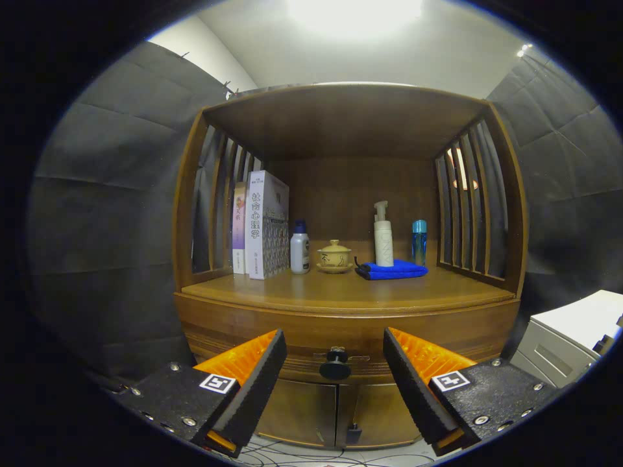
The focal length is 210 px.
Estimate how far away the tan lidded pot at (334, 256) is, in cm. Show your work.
True size: about 7.8 cm
Edges: (317, 256), (352, 256)
Apparent size = 352 - 317 = 35 px
Distance = focal length * true size / apparent size = 210 * 7.8 / 35 = 46.8 cm
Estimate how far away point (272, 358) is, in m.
0.110
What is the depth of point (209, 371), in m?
0.075
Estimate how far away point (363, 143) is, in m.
0.492
